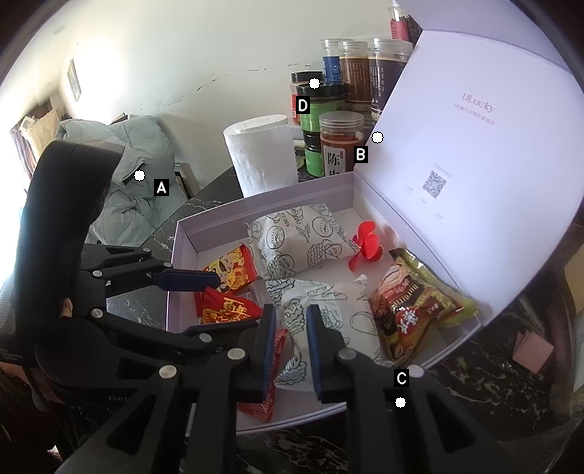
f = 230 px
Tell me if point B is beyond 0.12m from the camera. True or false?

True.

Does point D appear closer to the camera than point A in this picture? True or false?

True.

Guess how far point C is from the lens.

0.059m.

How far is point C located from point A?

0.866m.

